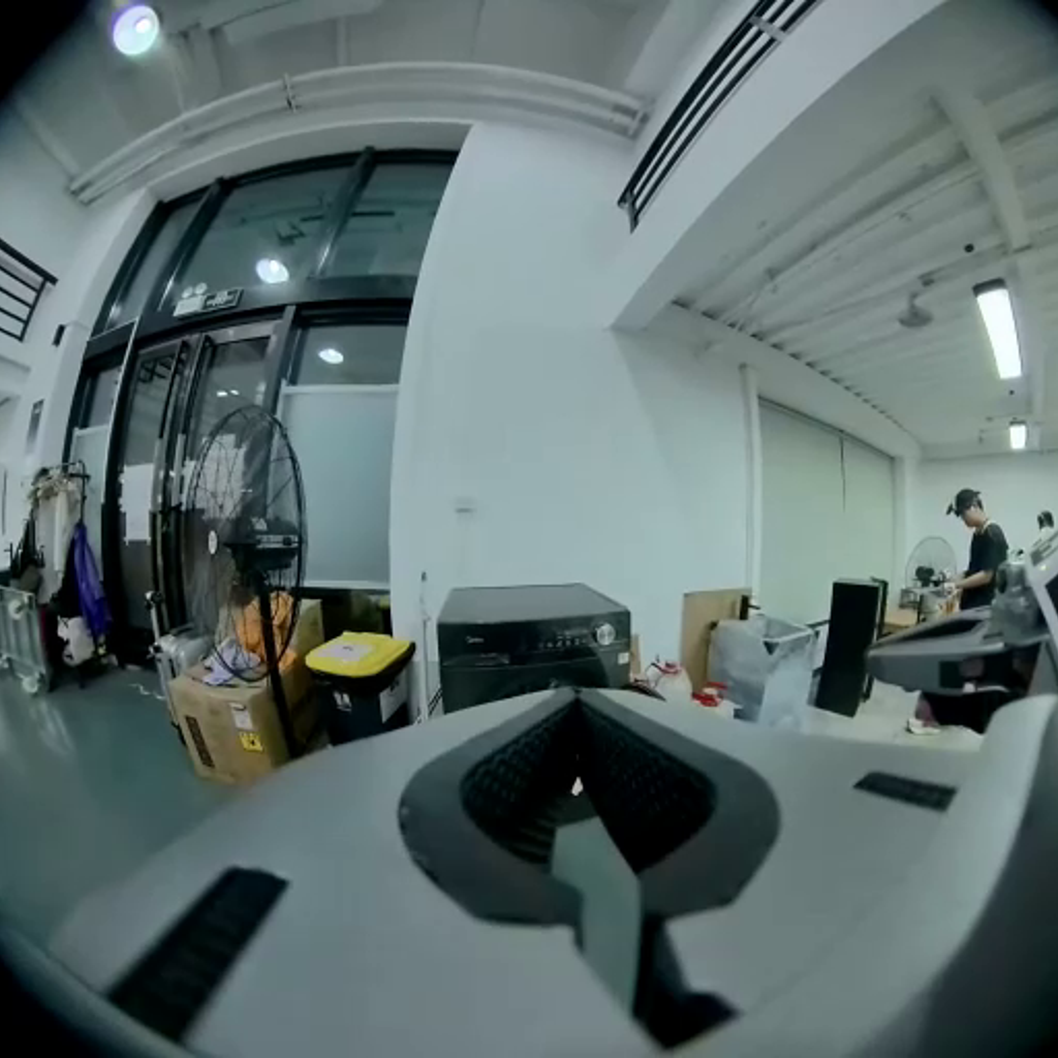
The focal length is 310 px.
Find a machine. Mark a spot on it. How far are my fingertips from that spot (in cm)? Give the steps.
Where the fingertips would meet: pixel (592, 679), depth ≈ 11.0 cm
Machine: pixel (527, 633), depth ≈ 86.4 cm
Forward = object depth − fingertip depth = 86.4 − 11.0 = 75.4 cm
Right of the fingertips ≈ -13.2 cm
Down from the fingertips ≈ 22.5 cm
Total distance = √(forward² + right² + down²) = √(75.4² + (-13.2)² + 22.5²) = 79.8 cm
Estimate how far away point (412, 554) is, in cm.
145.0
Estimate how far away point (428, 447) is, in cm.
147.0
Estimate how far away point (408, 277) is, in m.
1.576
